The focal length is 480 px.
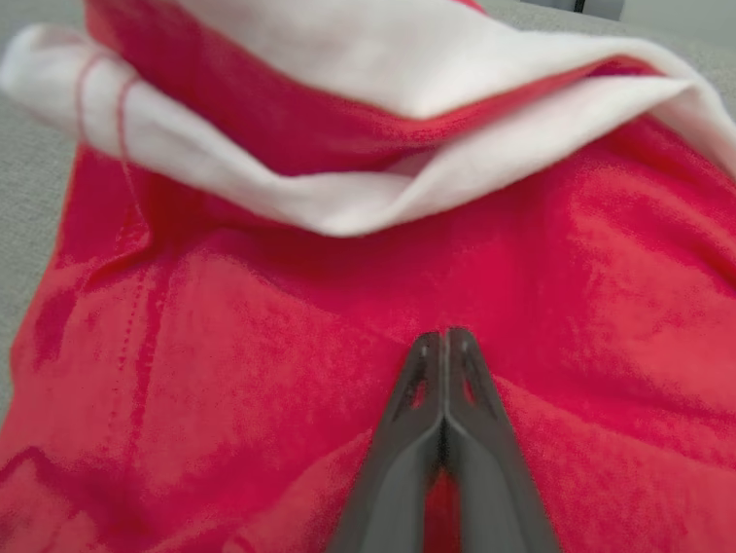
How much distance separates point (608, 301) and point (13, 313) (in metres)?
0.164

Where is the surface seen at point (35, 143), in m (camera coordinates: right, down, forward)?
(-0.124, -0.049, 0.198)

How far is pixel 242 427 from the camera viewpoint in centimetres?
11.0

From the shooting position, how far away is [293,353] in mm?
118

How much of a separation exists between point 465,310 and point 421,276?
0.050ft

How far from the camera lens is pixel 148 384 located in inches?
4.63

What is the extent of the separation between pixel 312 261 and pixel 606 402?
0.078m

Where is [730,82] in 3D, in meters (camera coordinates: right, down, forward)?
(0.158, -0.086, 0.193)

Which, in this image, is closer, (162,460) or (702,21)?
(162,460)

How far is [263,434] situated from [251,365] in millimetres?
17

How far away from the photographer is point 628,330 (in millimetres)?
97

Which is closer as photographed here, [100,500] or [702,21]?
[100,500]

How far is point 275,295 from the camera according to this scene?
0.128 metres

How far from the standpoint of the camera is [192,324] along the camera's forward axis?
120 mm

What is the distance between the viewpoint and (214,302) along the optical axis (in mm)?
124

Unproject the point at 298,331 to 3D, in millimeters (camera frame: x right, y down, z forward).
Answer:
(-17, 14, 122)

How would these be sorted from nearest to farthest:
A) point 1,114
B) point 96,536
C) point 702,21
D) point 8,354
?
1. point 96,536
2. point 8,354
3. point 1,114
4. point 702,21

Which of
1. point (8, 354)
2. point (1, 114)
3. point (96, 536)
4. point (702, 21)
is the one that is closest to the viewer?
point (96, 536)

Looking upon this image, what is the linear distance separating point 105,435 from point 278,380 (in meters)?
0.042

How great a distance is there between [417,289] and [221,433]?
0.058 metres

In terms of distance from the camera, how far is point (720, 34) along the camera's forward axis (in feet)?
1.529

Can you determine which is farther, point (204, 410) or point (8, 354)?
point (8, 354)

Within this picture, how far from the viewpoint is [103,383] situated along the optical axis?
11.8 cm
